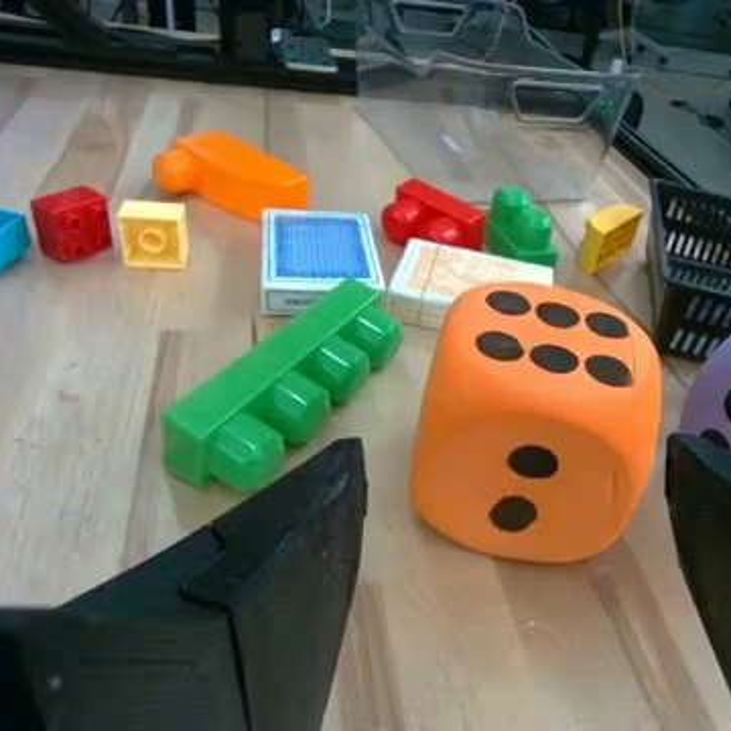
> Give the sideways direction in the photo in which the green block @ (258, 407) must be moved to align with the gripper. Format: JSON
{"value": "right"}
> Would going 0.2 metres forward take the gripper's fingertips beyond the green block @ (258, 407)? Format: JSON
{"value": true}
